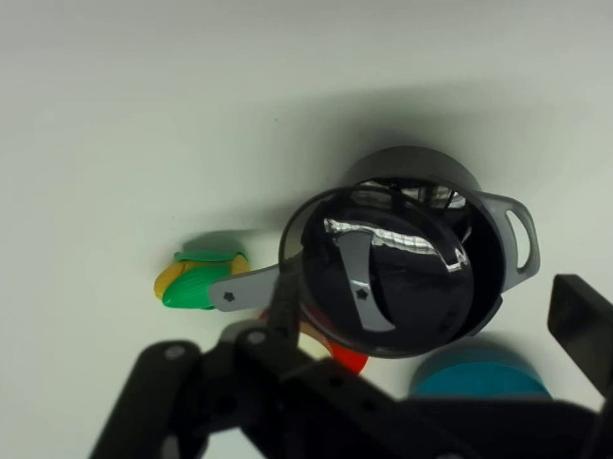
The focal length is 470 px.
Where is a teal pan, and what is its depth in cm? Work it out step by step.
Location: (479, 380)
Endpoints: (417, 371), (536, 372)
Apparent size = √((536 - 417)² + (372 - 371)²) = 119 px
Actual size ≈ 9.2 cm
Distance = focal length · actual size / apparent size = 470 · 9.2 / 119 = 36.3 cm
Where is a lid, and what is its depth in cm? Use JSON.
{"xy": [426, 279], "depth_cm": 25.3}
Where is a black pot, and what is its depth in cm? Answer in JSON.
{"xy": [409, 165], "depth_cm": 26.5}
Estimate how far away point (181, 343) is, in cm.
11.3
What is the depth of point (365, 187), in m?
0.25
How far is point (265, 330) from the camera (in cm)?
12.0
